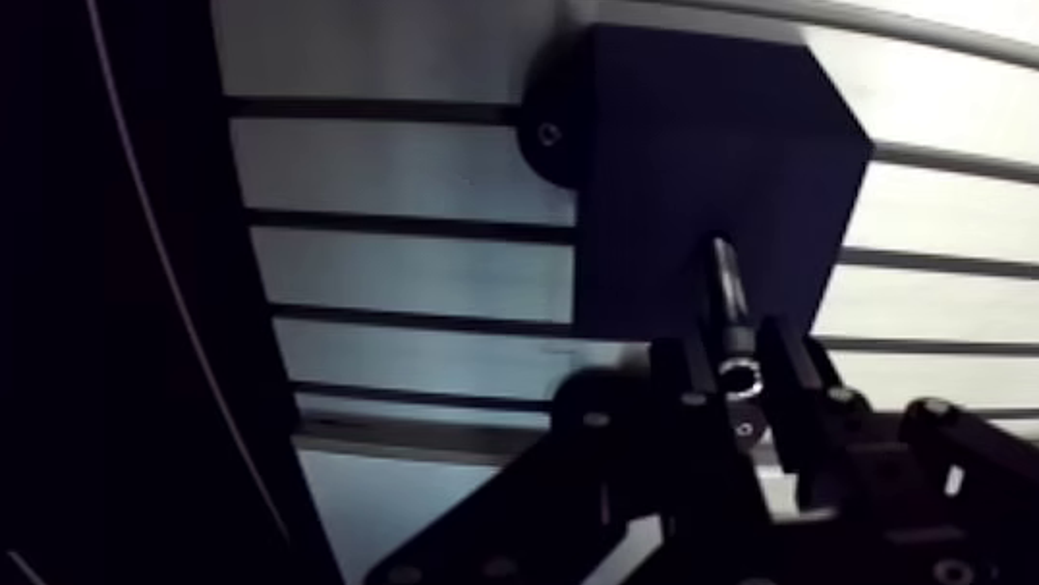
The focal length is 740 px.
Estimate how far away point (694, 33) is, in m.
0.230
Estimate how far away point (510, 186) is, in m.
0.271
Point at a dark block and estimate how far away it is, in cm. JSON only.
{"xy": [713, 132], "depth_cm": 18.2}
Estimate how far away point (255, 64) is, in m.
0.234
